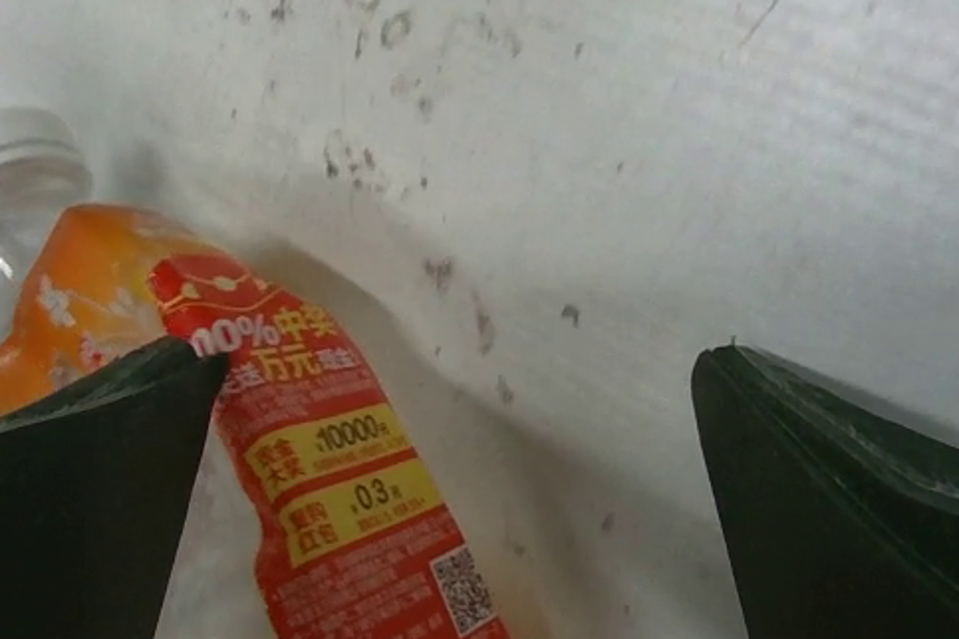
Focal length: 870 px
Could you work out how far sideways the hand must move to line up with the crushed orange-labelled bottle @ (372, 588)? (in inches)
Left: 0.5 inches.
